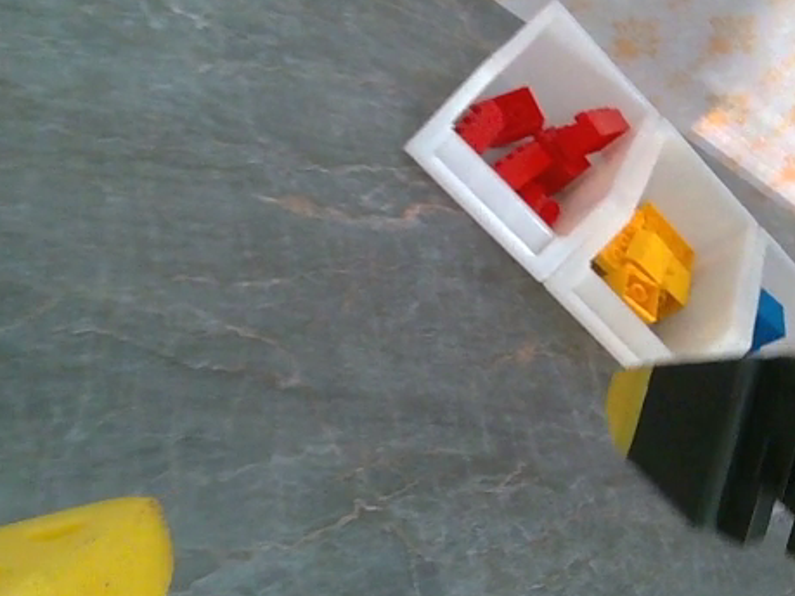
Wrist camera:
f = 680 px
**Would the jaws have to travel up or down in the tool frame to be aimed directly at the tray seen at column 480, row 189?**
Down.

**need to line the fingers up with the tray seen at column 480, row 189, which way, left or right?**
Left.

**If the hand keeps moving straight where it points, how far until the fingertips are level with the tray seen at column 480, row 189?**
0.331 meters.

